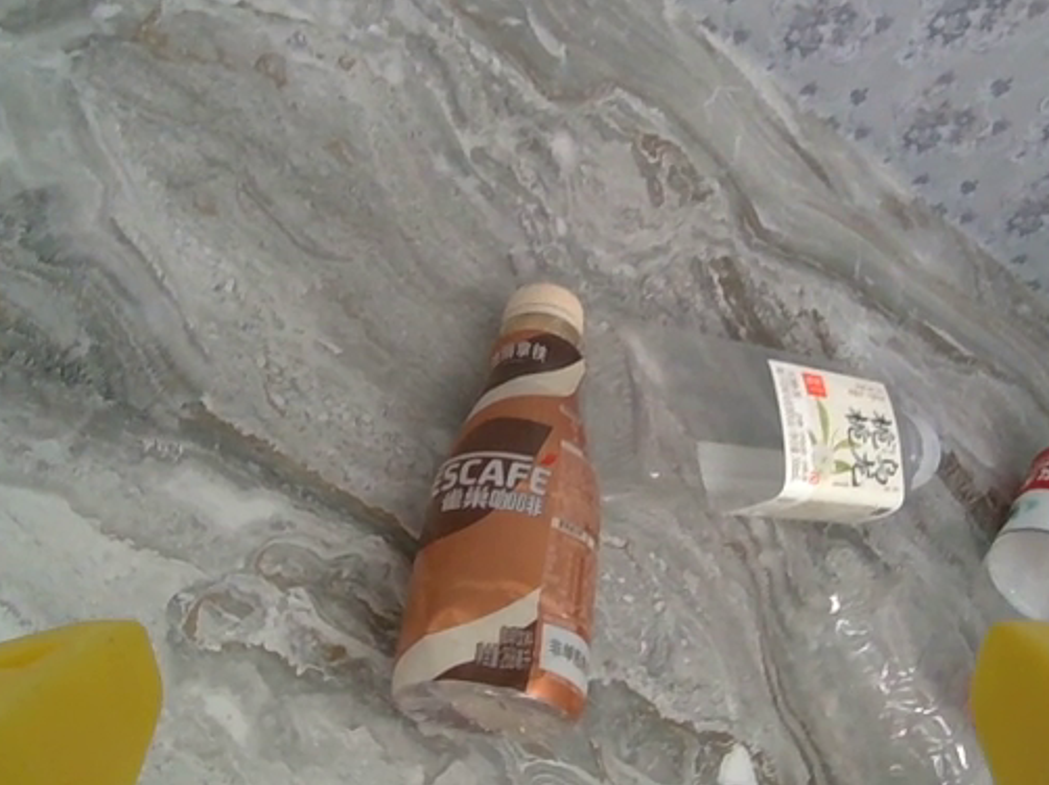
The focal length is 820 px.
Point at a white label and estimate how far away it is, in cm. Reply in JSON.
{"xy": [841, 431], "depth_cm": 35.8}
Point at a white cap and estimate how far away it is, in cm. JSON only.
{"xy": [544, 297], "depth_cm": 32.4}
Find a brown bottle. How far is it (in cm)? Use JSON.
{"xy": [496, 621], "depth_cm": 23.4}
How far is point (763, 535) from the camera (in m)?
0.38
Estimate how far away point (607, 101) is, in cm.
43.6
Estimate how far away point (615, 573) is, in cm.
33.1
